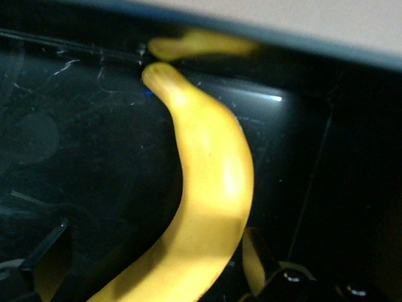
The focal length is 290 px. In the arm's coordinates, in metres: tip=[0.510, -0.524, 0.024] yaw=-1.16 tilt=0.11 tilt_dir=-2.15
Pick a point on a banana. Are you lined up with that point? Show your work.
Banana: at (207, 199)
Where the gripper would land: (156, 245)
Gap right in the picture ≈ 0.026 m
Gap up in the picture ≈ 0.032 m
Picture right, in the arm's axes = (cos(yaw), sin(yaw)) = (cos(-1.16), sin(-1.16)) = (0.399, -0.917)
Picture up, in the arm's axes = (-sin(yaw), cos(yaw)) = (0.917, 0.399)
Move = gap right * picture right + gap up * picture up = 0.026 * (0.399, -0.917) + 0.032 * (0.917, 0.399) = (0.040, -0.011) m
New position = tip + move = (0.510, -0.524) + (0.040, -0.011) = (0.550, -0.535) m
Distance to move = sqrt(0.040^2 + (-0.011)^2) = 0.041 m
Lined up (within 0.02 m)? 0.041 >= 0.02, so no
